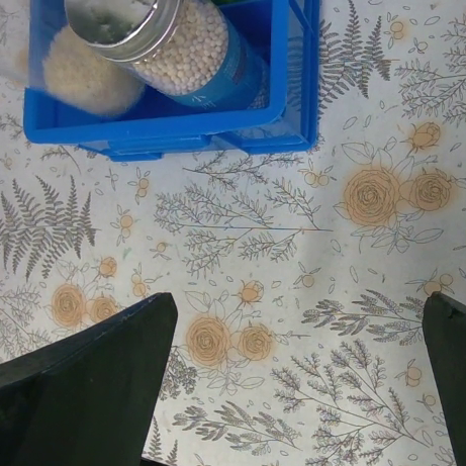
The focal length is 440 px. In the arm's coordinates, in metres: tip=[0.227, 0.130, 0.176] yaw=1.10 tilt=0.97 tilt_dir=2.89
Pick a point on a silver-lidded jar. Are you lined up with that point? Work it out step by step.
Silver-lidded jar: at (171, 39)
Going straight down, the gripper lands at: (376, 286)
Gap right in the picture ≈ -0.082 m
Gap up in the picture ≈ 0.130 m
Picture right, in the arm's axes = (cos(yaw), sin(yaw)) = (cos(1.10), sin(1.10)) = (0.454, 0.891)
Picture up, in the arm's axes = (-sin(yaw), cos(yaw)) = (-0.891, 0.454)
Move = gap right × picture right + gap up × picture up = -0.082 × (0.454, 0.891) + 0.130 × (-0.891, 0.454) = (-0.153, -0.014) m
Target = tip + move = (0.227, 0.130) + (-0.153, -0.014) = (0.074, 0.116) m
Length of the move = √((-0.153)² + (-0.014)²) = 0.154 m
Lined up (within 0.02 m)? 0.154 ≥ 0.02, so no
